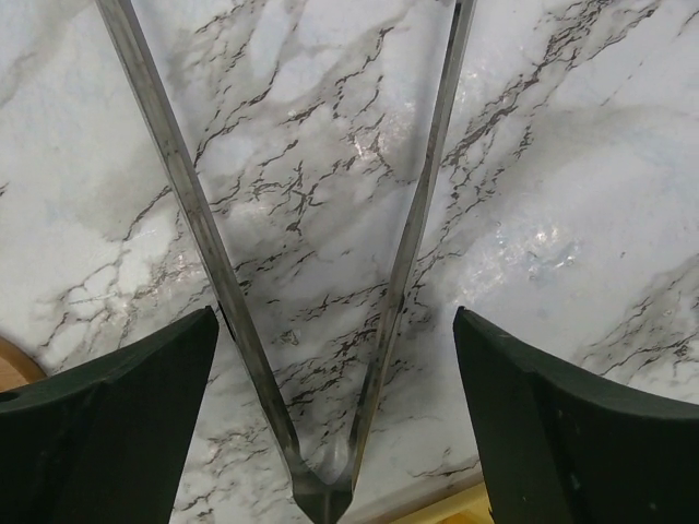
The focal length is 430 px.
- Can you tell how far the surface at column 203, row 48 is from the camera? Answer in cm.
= 14.9
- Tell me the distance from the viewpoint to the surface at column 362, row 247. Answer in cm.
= 16.2
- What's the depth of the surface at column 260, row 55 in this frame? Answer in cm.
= 15.0
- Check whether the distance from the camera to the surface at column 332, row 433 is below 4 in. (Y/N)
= N
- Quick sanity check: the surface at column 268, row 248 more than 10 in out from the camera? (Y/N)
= N
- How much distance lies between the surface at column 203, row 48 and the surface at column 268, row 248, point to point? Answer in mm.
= 74
